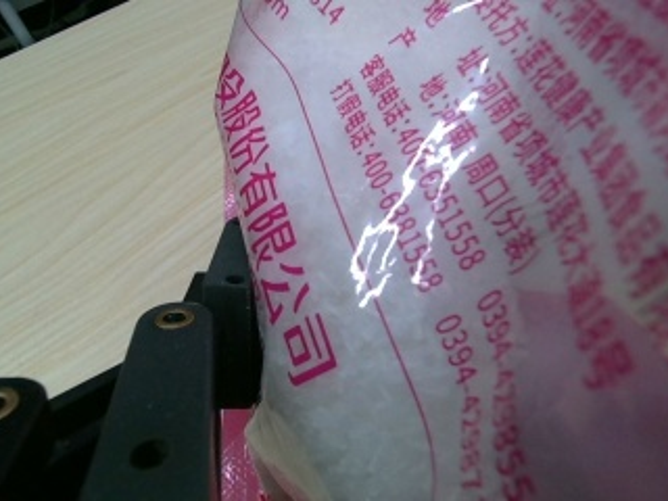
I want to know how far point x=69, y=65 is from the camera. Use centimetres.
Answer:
35.7 centimetres.
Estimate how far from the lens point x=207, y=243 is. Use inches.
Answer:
9.3 inches.
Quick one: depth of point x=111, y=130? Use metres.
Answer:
0.301 metres.
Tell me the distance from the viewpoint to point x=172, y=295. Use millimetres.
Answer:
219 millimetres.
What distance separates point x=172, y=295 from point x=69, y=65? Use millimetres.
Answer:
261 millimetres.
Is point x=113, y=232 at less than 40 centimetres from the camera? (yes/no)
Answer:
Yes.
